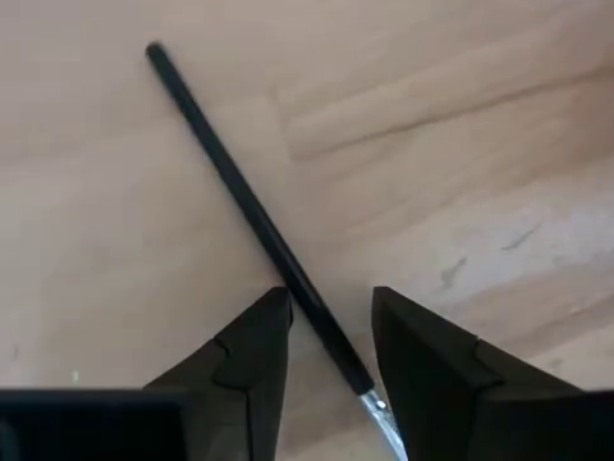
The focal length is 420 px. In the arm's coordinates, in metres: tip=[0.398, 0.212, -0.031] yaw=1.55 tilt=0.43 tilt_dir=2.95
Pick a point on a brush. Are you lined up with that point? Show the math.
Brush: at (255, 220)
Spot straight below the gripper: (325, 303)
Offset right in the image ≈ -0.018 m
Offset up in the image ≈ 0.022 m
Image right, in the arm's axes = (cos(yaw), sin(yaw)) = (cos(1.55), sin(1.55)) = (0.021, 1.000)
Image up, in the arm's axes = (-sin(yaw), cos(yaw)) = (-1.000, 0.021)
Move = offset right × image right + offset up × image up = -0.018 × (0.021, 1.000) + 0.022 × (-1.000, 0.021) = (-0.022, -0.018) m
New position = tip + move = (0.398, 0.212) + (-0.022, -0.018) = (0.376, 0.194) m
Length of the move = √((-0.022)² + (-0.018)²) = 0.028 m
Lined up (within 0.02 m)? 0.028 ≥ 0.02, so no
